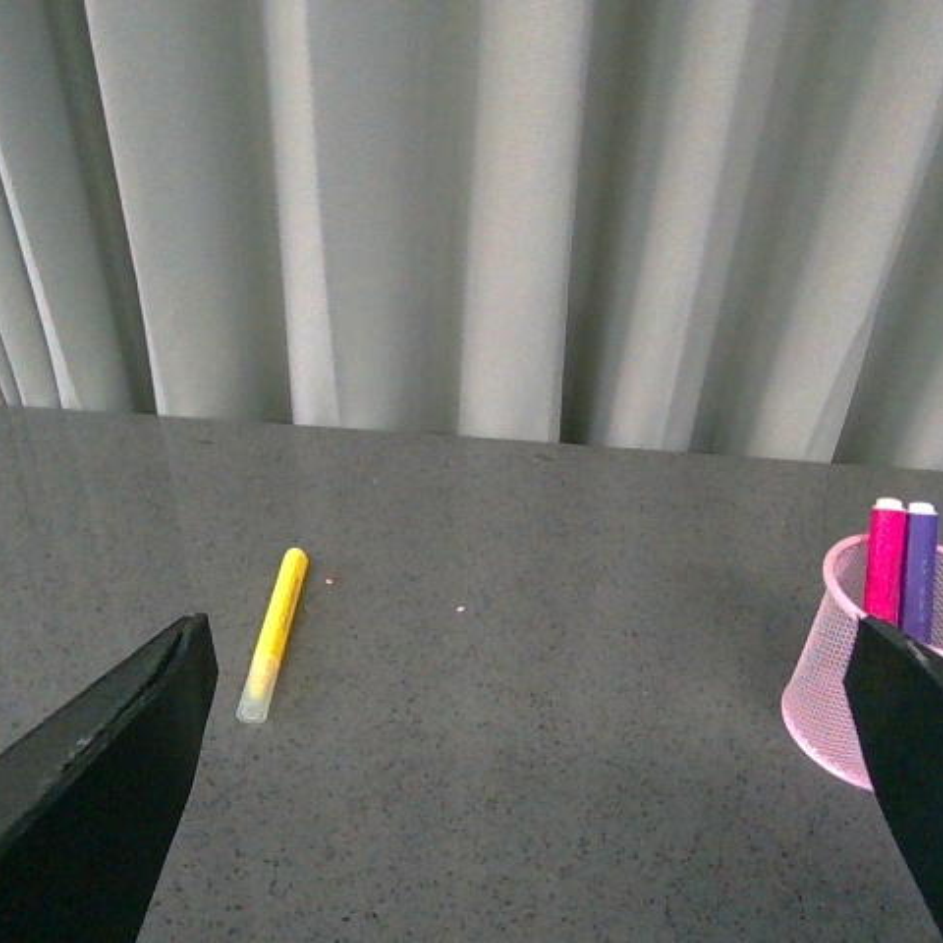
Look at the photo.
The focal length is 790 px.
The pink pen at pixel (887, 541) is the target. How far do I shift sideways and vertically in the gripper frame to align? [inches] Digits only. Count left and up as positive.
[-7.4, -5.1]
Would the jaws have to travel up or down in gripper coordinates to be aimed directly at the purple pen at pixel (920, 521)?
down
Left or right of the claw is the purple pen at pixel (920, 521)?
right
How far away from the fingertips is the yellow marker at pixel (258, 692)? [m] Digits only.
0.345
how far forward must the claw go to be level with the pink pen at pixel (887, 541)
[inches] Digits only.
8.4
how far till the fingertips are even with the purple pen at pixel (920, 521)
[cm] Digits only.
22.1
